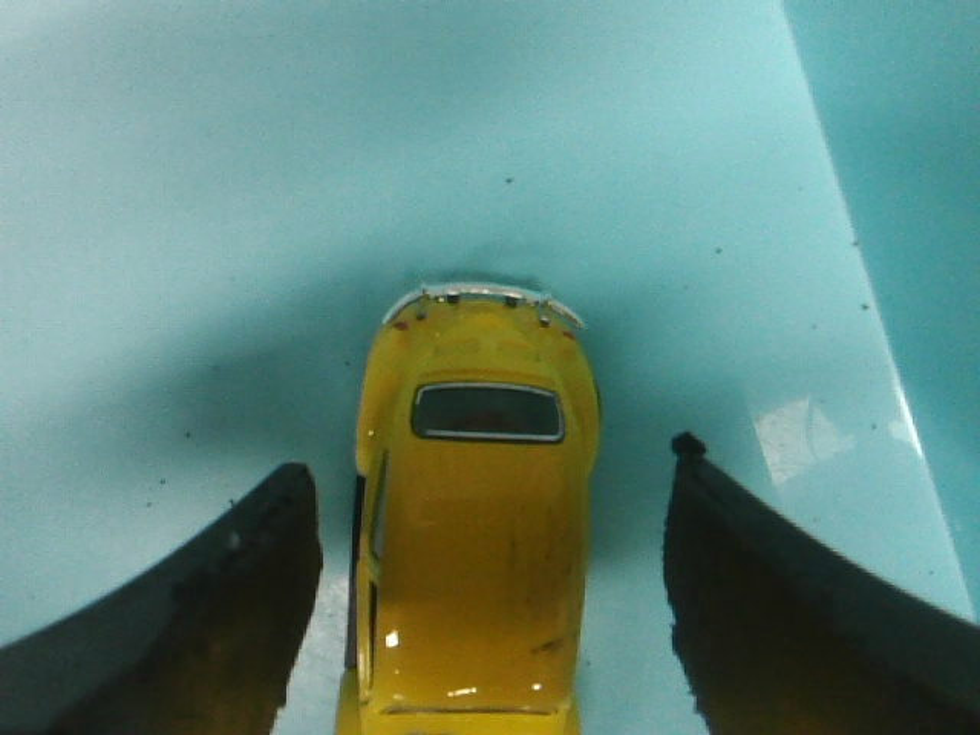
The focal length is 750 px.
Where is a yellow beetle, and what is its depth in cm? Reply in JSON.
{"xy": [476, 535], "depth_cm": 11.9}
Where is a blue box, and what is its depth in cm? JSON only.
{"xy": [305, 182], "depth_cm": 15.3}
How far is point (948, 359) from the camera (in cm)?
15.5
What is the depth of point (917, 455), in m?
0.17
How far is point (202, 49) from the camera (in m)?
0.15
